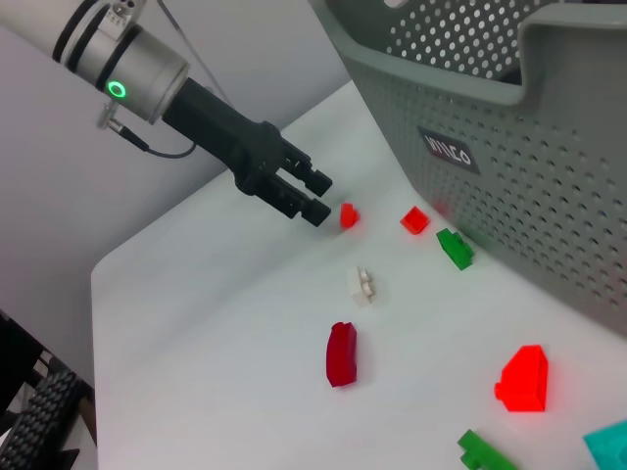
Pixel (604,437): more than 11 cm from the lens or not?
yep
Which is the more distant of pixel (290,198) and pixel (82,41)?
pixel (290,198)
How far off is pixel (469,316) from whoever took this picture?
37.4 cm
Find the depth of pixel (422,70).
28.8 cm
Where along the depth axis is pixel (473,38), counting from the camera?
50.0 cm
